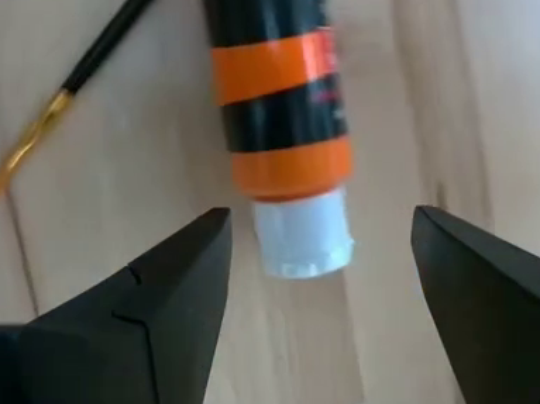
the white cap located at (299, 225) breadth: 2.5 centimetres
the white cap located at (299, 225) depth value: 12.5 centimetres
